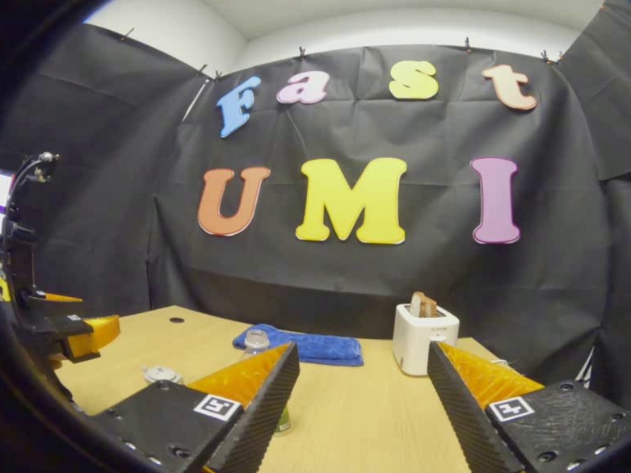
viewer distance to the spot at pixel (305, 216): 35.1 in.
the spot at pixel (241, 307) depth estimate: 36.9 in.
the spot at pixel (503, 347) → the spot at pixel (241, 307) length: 36.6 in.
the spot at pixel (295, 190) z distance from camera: 36.8 in.
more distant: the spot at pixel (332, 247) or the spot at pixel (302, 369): The spot at pixel (332, 247).
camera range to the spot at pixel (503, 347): 22.8 in.
